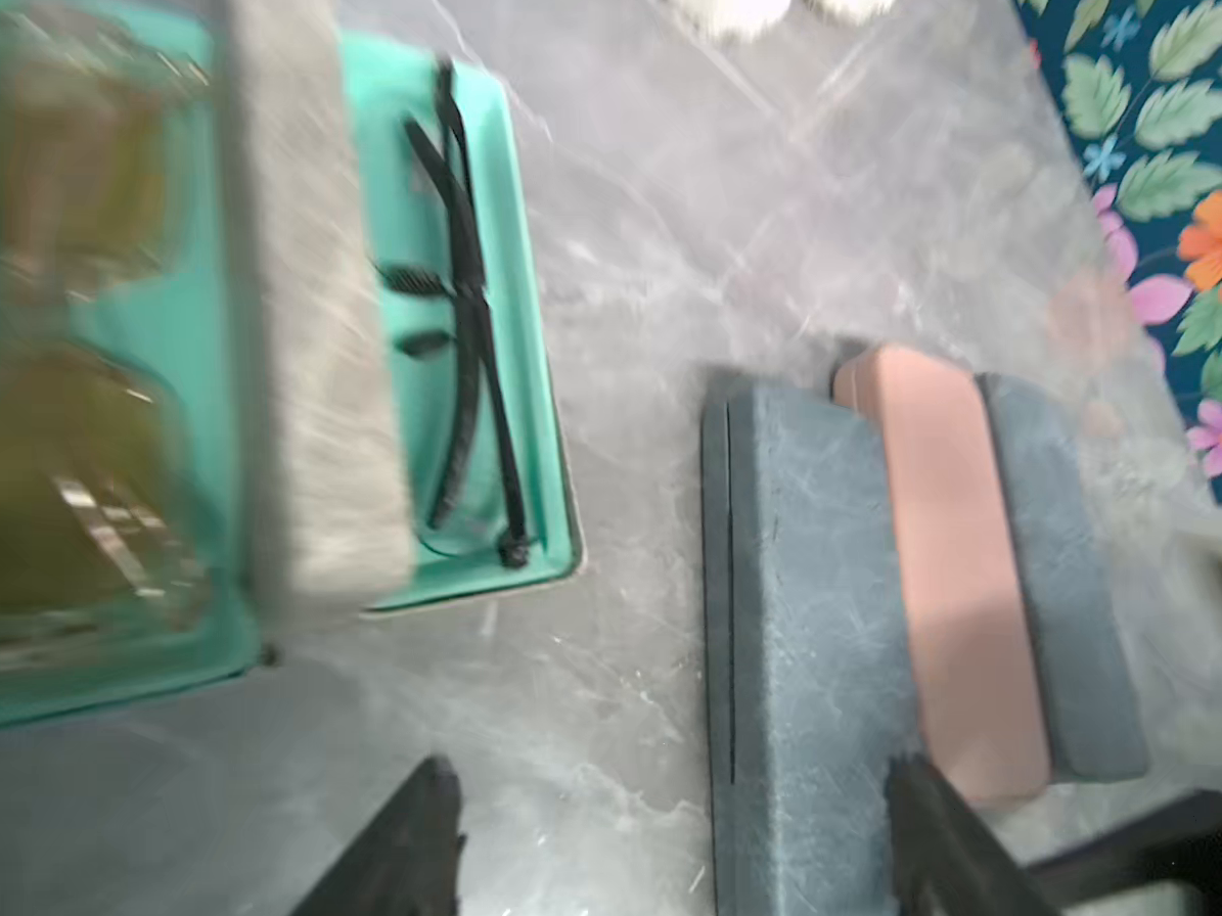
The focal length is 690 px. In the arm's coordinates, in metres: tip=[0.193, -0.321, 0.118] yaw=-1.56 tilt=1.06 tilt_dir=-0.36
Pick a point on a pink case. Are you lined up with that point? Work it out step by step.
Pink case: pixel (949, 569)
Where the gripper would land if it went straight down: (455, 784)
Offset right in the image ≈ 0.169 m
Offset up in the image ≈ 0.068 m
Image right, in the arm's axes = (cos(yaw), sin(yaw)) = (cos(-1.56), sin(-1.56)) = (0.011, -1.000)
Image up, in the arm's axes = (-sin(yaw), cos(yaw)) = (1.000, 0.011)
Move = offset right * image right + offset up * image up = 0.169 * (0.011, -1.000) + 0.068 * (1.000, 0.011) = (0.070, -0.168) m
Goal = tip + move = (0.193, -0.321) + (0.070, -0.168) = (0.263, -0.489) m
Length of the move = sqrt(0.070^2 + (-0.168)^2) = 0.182 m
Lined up (within 0.02 m)? 0.182 >= 0.02, so no
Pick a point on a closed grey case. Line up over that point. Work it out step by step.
Closed grey case: pixel (800, 686)
Where the gripper would land if it went straight down: (455, 784)
Offset right in the image ≈ 0.088 m
Offset up in the image ≈ 0.024 m
Image right, in the arm's axes = (cos(yaw), sin(yaw)) = (cos(-1.56), sin(-1.56)) = (0.011, -1.000)
Image up, in the arm's axes = (-sin(yaw), cos(yaw)) = (1.000, 0.011)
Move = offset right * image right + offset up * image up = 0.088 * (0.011, -1.000) + 0.024 * (1.000, 0.011) = (0.025, -0.088) m
Goal = tip + move = (0.193, -0.321) + (0.025, -0.088) = (0.218, -0.409) m
Length of the move = sqrt(0.025^2 + (-0.088)^2) = 0.091 m
Lined up before moving (within 0.02 m)? 0.091 >= 0.02, so no
